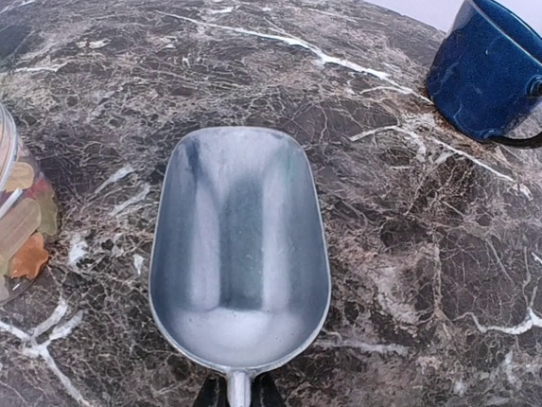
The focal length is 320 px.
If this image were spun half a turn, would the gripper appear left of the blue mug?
no
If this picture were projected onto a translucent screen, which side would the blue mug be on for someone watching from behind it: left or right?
left
